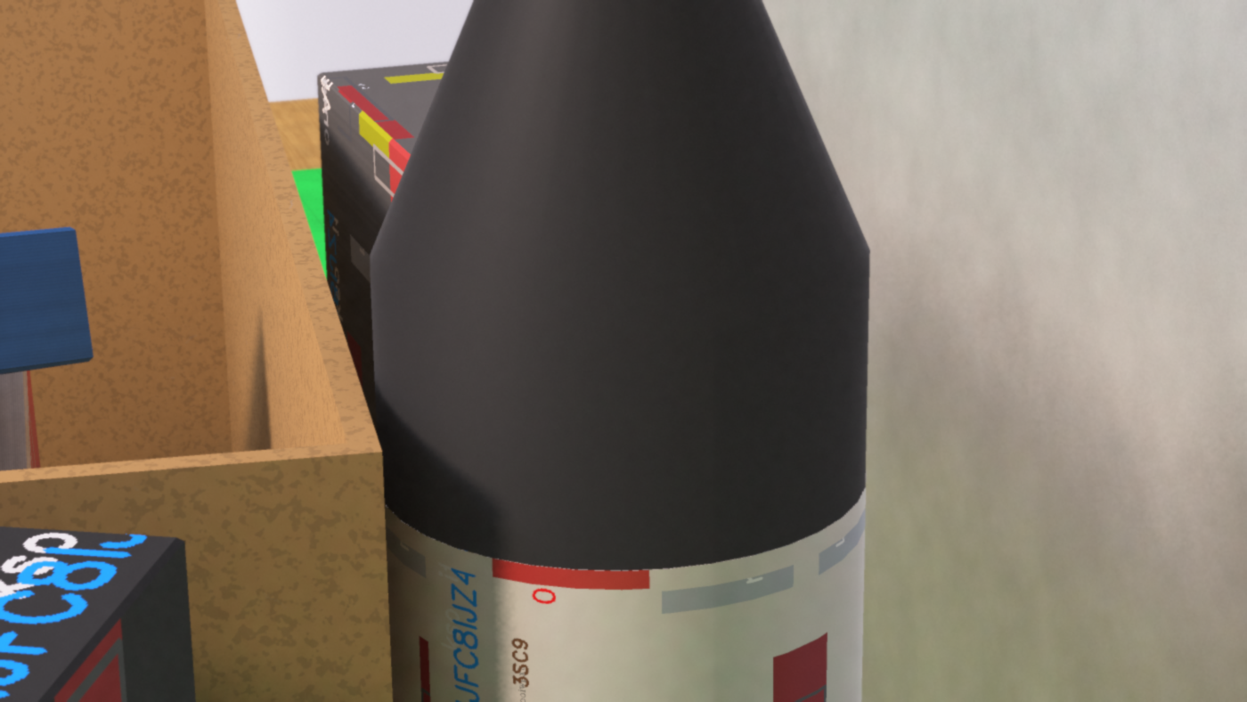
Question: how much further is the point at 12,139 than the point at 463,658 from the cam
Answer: About 35.0 centimetres.

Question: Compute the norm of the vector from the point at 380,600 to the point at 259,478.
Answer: About 2.6 centimetres.

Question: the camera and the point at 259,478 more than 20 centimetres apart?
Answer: Yes.

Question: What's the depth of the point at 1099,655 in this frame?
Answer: About 90.5 centimetres.

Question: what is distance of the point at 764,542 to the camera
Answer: About 39.4 centimetres.

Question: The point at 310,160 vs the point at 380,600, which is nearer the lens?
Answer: The point at 380,600.

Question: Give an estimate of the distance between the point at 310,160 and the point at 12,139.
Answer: About 400.8 centimetres.

